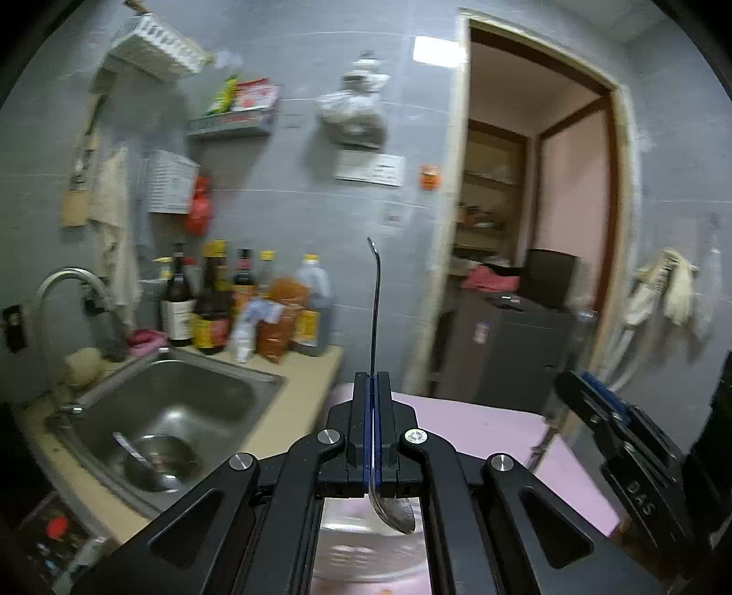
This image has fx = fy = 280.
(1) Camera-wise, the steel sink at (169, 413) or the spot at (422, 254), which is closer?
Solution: The steel sink at (169, 413)
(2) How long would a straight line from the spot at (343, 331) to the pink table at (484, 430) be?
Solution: 0.463 meters
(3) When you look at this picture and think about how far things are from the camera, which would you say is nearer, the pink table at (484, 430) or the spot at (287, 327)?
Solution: The pink table at (484, 430)
